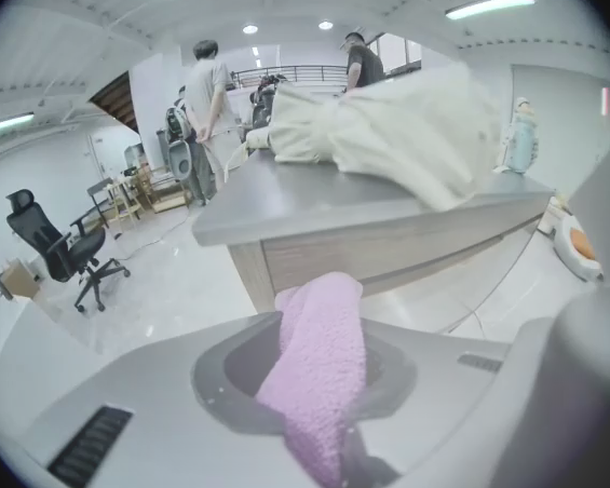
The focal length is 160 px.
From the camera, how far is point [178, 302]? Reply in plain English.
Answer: Approximately 85.8 centimeters.
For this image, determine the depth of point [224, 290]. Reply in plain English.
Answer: Estimated at 93.3 centimeters.
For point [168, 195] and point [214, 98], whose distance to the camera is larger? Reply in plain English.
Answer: Point [168, 195] is farther.
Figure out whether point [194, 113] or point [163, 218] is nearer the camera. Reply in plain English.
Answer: Closer: point [194, 113]
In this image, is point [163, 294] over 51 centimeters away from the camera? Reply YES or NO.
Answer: YES
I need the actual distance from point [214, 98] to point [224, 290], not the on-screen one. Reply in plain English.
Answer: Looks like 142.7 centimeters.
